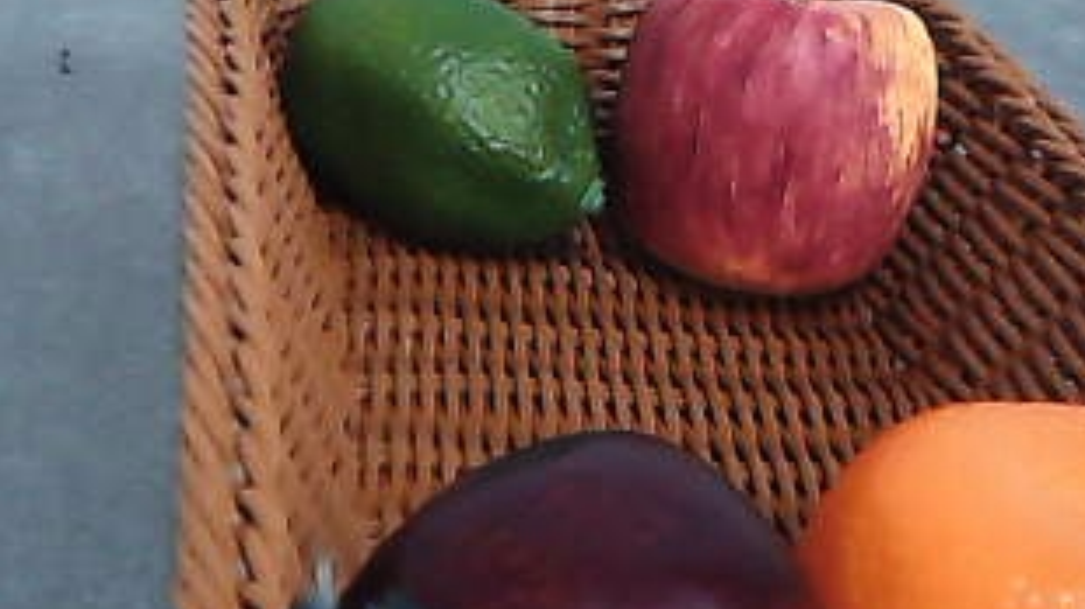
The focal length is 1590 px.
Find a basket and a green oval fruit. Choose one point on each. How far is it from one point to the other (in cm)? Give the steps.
Basket: at (358, 362), depth ≈ 33.5 cm
Green oval fruit: at (442, 117), depth ≈ 34.8 cm
Offset in the image plane ≈ 5.6 cm
Depth offset = 34.8 - 33.5 = 1.3 cm
Total distance = √(offset in the image plane² + depth offset²) = √(5.6² + 1.3²) = 5.7 cm
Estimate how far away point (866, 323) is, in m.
0.376
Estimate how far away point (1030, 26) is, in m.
0.583
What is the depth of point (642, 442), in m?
0.230
